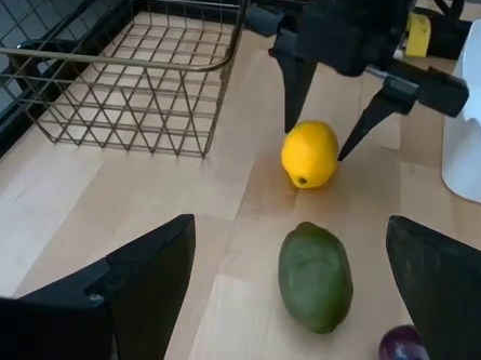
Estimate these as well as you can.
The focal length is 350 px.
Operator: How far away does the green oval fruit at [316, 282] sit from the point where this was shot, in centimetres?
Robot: 23 centimetres
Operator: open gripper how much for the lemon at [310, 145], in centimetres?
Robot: 5 centimetres
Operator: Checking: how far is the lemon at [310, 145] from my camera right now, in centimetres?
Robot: 30 centimetres
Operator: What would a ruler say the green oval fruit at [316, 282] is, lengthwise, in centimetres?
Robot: 7 centimetres
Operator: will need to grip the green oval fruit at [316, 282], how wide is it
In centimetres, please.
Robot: 5 centimetres
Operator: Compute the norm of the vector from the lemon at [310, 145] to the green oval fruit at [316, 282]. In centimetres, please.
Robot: 12 centimetres
